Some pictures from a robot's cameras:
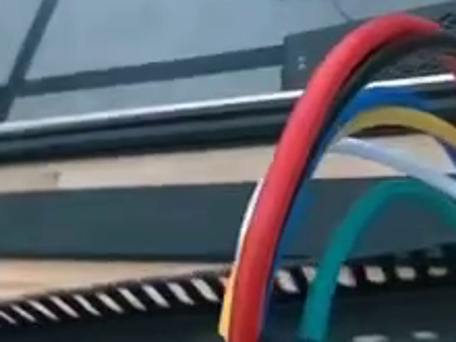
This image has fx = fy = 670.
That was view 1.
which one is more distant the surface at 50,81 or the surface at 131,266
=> surface at 50,81
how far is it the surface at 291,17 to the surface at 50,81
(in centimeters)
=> 71
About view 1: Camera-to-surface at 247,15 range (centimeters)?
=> 182
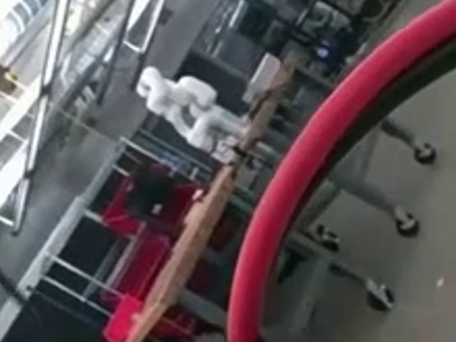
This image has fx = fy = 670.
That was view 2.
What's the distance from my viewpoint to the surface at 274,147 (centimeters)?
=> 351
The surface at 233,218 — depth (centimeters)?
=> 360
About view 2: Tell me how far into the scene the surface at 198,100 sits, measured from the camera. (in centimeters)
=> 332
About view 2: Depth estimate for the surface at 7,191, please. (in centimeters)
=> 470
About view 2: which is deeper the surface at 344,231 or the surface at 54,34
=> surface at 54,34
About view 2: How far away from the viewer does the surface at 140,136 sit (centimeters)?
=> 487
